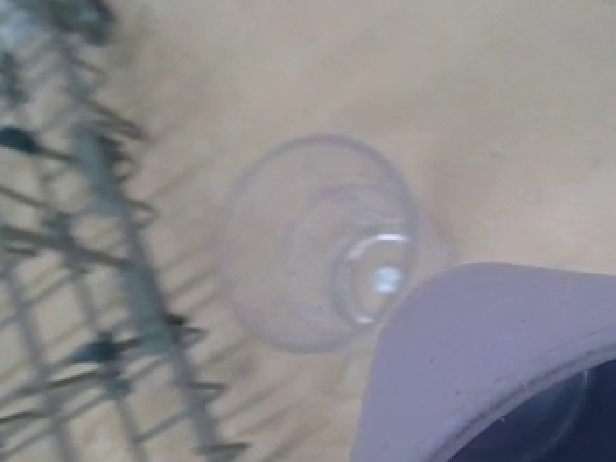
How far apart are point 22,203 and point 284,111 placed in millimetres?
182

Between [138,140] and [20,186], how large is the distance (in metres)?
0.089

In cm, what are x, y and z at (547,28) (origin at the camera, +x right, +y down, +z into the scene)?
(11.1, -9.3, 36.3)

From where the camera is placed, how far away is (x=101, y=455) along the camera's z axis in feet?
1.361

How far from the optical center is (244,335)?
39.4 centimetres

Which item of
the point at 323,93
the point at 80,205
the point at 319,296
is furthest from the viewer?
the point at 80,205

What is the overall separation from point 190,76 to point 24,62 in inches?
4.44

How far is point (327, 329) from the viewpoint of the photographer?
37.0cm

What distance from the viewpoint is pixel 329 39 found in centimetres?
41.5

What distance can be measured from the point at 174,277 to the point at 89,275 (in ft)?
0.191

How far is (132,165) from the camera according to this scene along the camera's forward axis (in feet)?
1.478

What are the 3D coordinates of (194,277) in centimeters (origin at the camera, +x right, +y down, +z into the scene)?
(-6.2, 2.6, 41.5)

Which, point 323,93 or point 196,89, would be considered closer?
point 323,93

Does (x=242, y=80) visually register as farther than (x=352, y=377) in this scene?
Yes

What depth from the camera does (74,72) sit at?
383 mm

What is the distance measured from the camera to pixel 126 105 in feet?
1.521

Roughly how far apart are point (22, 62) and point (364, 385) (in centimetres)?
30.2

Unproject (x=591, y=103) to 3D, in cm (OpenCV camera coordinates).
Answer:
(12.7, -5.6, 34.5)

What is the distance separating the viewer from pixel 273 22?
0.434 metres

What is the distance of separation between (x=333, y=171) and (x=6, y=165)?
264 mm

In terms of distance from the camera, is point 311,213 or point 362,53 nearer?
point 311,213

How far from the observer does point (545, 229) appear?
34.1 centimetres

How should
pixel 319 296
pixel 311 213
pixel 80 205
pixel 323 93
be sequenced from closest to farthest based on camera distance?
pixel 311 213 → pixel 319 296 → pixel 323 93 → pixel 80 205
